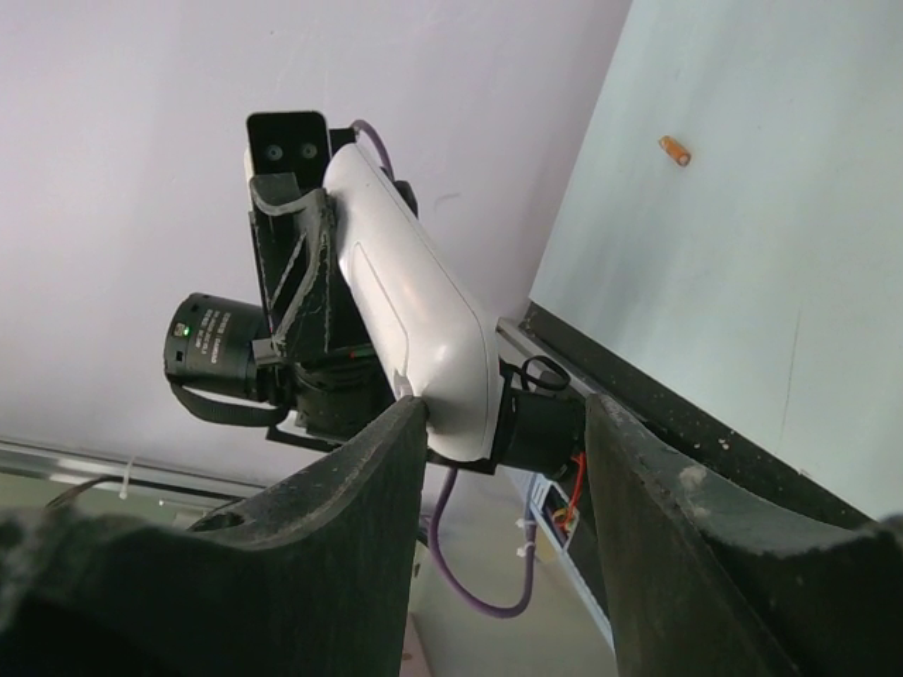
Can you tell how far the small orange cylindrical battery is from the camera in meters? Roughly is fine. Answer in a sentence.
It's roughly 0.48 m from the lens.
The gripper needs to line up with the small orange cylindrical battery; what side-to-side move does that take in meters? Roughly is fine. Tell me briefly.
From here, 0.13 m right.
